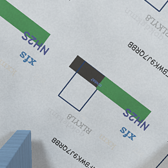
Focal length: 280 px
remaining stroke from fingertips to the sheet of paper at (108, 54): 0.4 inches.
alignment offset from the gripper axis to the sheet of paper at (108, 54): Left: 0.0 inches and up: 1.9 inches.
